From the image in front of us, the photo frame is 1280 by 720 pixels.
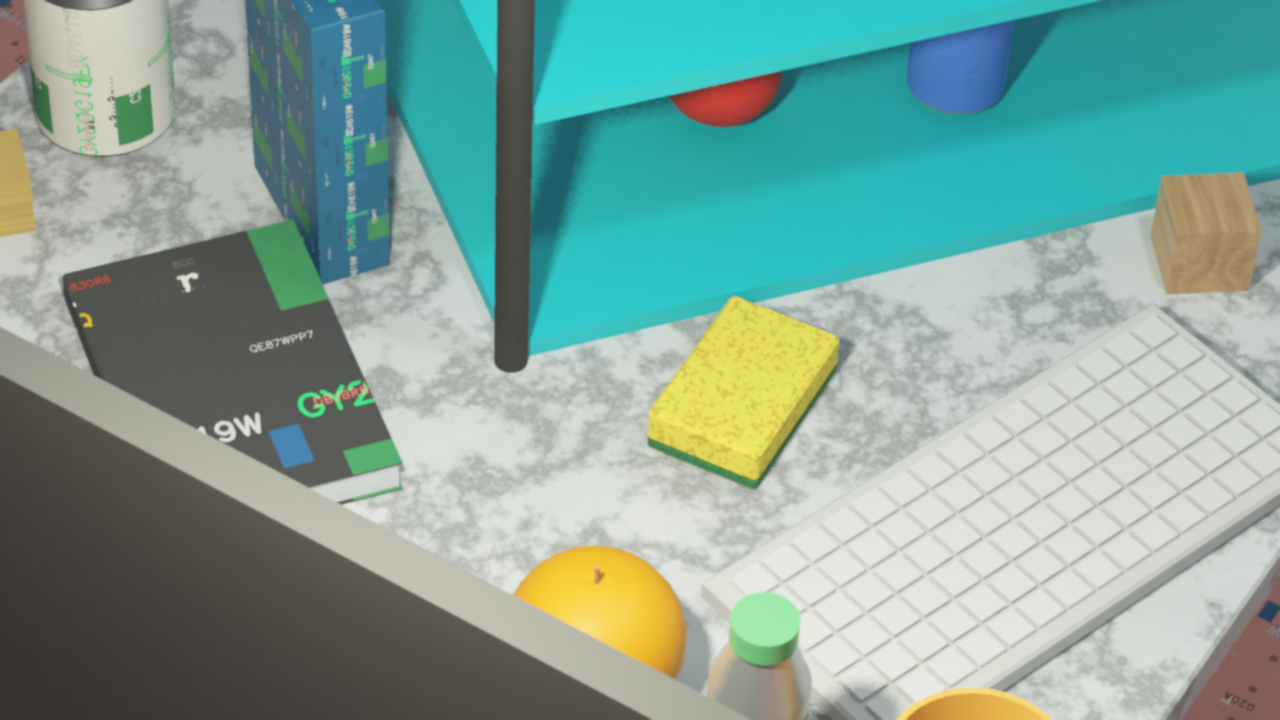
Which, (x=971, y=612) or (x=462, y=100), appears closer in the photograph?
(x=971, y=612)

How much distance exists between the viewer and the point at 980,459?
1817 mm

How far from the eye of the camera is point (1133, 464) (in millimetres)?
1815

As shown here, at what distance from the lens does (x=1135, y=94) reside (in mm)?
2007

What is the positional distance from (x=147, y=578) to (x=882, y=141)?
0.623m

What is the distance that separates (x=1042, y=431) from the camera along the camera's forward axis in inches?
71.95

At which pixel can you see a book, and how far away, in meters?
[240,355], 1.840 meters

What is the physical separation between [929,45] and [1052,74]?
9.0 cm

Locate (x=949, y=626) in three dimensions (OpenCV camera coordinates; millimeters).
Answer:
(144, 124, 1740)

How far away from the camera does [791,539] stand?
69.99 inches

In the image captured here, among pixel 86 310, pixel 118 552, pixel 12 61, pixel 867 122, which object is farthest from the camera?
pixel 12 61

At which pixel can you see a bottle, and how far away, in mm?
(762, 661), 1587 mm

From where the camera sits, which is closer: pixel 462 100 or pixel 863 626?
pixel 863 626

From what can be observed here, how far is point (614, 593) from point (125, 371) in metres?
0.306

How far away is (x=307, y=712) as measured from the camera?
4.849ft

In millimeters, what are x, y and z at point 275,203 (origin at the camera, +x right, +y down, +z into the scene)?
(-189, -81, 1941)

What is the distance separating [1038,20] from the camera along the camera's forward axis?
2046mm

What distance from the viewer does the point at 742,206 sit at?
6.356 feet

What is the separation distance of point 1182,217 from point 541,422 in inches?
13.56
